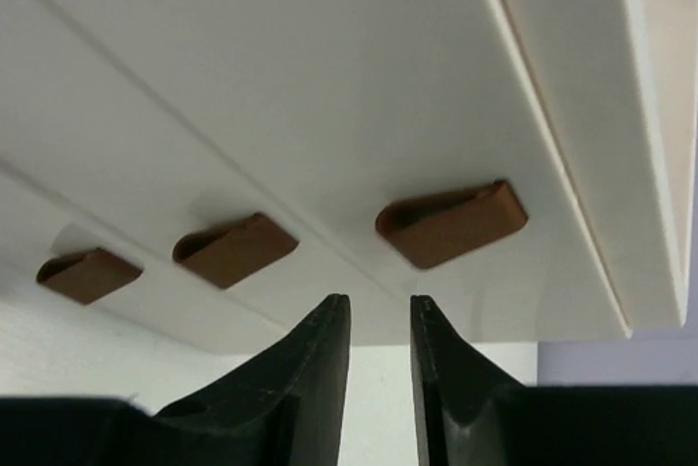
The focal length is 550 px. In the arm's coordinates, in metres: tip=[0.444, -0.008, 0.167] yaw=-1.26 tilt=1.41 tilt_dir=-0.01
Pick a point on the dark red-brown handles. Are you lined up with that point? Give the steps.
Dark red-brown handles: pixel (449, 223)
Spot straight below the gripper: (24, 349)
Gap right in the picture: about -0.007 m (measured in the arm's xy plane; from this camera angle, the point appears right of the landing spot)
Gap up in the picture: about 0.017 m
Picture right, in the arm's axes = (cos(yaw), sin(yaw)) = (cos(-1.26), sin(-1.26)) = (0.306, -0.952)
Picture up, in the arm's axes = (-sin(yaw), cos(yaw)) = (0.952, 0.306)
Move = gap right * picture right + gap up * picture up = -0.007 * (0.306, -0.952) + 0.017 * (0.952, 0.306) = (0.014, 0.012) m
Target = tip + move = (0.444, -0.008) + (0.014, 0.012) = (0.458, 0.004) m
Distance to move = sqrt(0.014^2 + 0.012^2) = 0.018 m
Lined up (within 0.02 m)? 0.018 < 0.02, so yes
